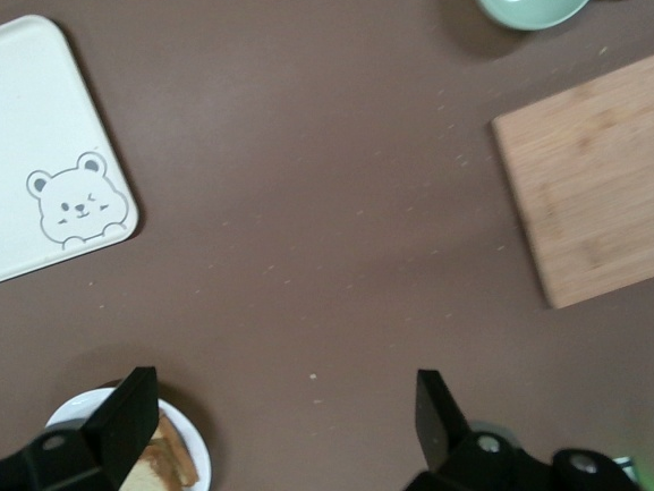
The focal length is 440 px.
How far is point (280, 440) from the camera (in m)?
0.59
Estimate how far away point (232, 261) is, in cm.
54.3
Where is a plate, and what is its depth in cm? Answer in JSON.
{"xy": [82, 405], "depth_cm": 57.2}
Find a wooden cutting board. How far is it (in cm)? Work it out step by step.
Pixel: (591, 153)
Edges: (584, 84), (648, 276)
Apparent size = √((648 − 584)² + (276 − 84)²) = 202 px
Actual size ≈ 23.4 cm
Depth = focal length × actual size ÷ apparent size = 440 × 23.4 ÷ 202 = 51.0 cm
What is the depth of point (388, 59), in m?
0.48
